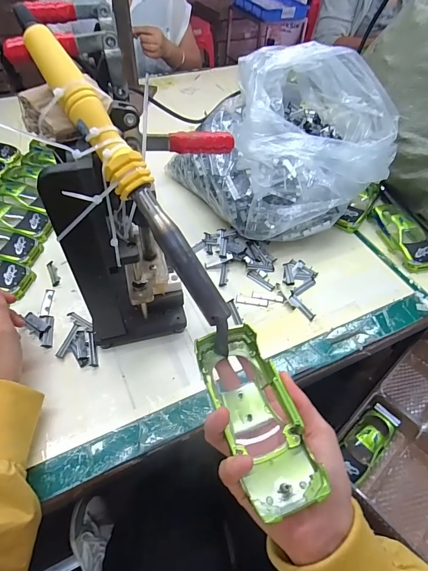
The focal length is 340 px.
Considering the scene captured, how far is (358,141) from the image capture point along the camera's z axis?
49.5 cm

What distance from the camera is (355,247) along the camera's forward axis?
0.533 m

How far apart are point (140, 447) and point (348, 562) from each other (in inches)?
8.10

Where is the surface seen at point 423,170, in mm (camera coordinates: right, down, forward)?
(330, -181, 533)

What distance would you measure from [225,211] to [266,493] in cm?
36.7

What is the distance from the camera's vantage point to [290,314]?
1.473 ft

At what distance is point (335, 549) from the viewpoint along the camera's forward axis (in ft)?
0.694

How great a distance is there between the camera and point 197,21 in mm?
2321

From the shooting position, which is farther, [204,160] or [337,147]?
[204,160]

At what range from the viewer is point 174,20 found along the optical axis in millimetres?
1043

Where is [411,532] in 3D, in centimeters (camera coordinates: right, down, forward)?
(27.2, 33.9, 46.6)

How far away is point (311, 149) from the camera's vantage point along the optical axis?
413mm

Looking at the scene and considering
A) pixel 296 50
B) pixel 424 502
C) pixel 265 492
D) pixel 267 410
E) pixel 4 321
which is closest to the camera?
pixel 265 492

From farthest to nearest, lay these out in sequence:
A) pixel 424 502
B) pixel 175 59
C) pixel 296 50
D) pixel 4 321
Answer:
pixel 175 59
pixel 424 502
pixel 296 50
pixel 4 321

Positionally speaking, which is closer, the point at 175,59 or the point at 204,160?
the point at 204,160

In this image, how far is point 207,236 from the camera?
52.8 centimetres

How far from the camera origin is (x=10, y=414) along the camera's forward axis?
0.304 m

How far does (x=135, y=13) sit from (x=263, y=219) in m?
0.909

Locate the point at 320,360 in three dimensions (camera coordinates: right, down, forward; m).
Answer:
(0.128, 0.090, 0.406)

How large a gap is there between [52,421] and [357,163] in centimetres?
47.7

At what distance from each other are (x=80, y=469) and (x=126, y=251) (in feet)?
0.704

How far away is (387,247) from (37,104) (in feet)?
1.668

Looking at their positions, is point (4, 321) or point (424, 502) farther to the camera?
point (424, 502)
